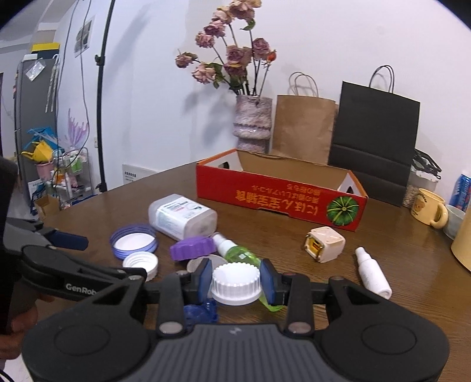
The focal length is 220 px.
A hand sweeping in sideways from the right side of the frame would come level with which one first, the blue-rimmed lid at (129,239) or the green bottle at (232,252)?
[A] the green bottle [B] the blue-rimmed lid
A
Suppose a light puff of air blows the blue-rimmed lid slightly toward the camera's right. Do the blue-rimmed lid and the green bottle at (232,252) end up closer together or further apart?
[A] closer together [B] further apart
A
